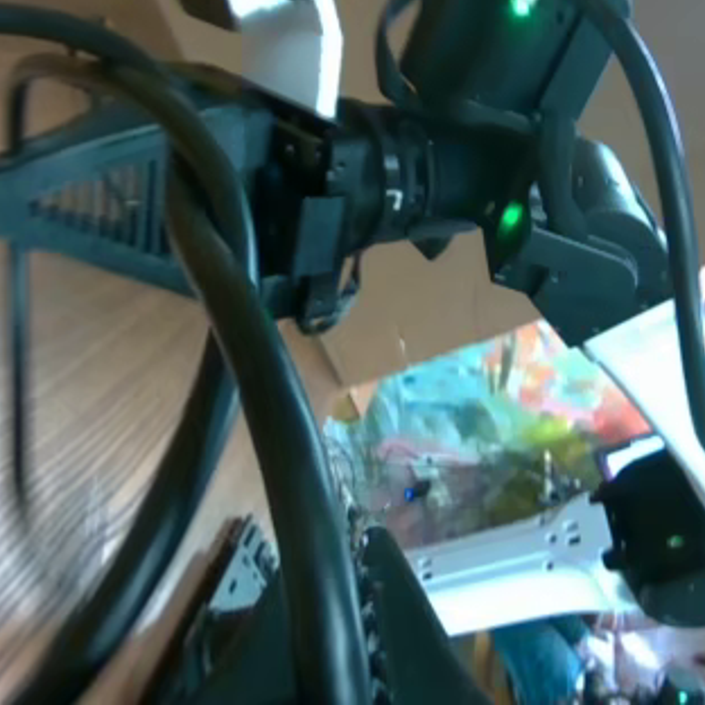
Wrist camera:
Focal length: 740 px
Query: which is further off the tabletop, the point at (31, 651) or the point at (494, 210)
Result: It's the point at (494, 210).
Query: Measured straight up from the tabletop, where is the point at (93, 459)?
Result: It's 0 cm up.
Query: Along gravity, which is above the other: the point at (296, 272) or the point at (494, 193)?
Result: It's the point at (494, 193).
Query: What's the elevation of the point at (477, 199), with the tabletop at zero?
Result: Its height is 37 cm.
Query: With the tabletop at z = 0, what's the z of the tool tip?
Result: The drop is 36 cm.
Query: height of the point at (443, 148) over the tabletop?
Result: Its height is 37 cm.
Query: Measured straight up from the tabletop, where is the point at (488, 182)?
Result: Its height is 37 cm.
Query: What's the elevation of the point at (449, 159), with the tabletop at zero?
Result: Its height is 37 cm.
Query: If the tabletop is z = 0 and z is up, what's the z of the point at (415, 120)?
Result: It's 36 cm up.
